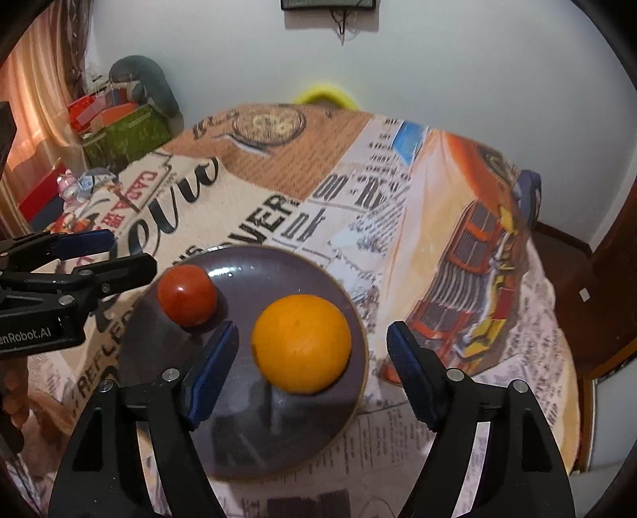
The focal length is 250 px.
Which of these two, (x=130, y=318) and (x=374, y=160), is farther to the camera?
(x=374, y=160)

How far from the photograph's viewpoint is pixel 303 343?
0.134m

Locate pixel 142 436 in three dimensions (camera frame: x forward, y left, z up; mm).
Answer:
(122, 132, -135)

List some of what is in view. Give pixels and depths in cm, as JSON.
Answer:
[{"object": "orange", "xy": [301, 343], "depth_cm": 13.4}, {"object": "dark grey plate", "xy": [247, 422], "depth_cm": 13.9}, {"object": "red tomato", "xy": [187, 295], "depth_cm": 16.0}]

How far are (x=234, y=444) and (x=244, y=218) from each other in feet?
0.755

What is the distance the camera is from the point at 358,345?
164 millimetres

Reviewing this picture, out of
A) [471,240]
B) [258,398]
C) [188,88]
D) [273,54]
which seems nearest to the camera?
[258,398]

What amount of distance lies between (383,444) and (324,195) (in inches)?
10.62

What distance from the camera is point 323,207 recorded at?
0.284 metres

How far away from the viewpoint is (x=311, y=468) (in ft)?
0.393

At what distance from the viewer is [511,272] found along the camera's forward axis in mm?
215

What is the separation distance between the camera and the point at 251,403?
148 millimetres

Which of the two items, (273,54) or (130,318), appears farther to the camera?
(273,54)

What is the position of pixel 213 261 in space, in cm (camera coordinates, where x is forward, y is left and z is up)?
(21.2, 8.9, 0.2)

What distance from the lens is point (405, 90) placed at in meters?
0.845

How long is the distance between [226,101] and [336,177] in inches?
46.11

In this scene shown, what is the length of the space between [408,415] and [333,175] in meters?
0.295

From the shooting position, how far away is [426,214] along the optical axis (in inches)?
10.00
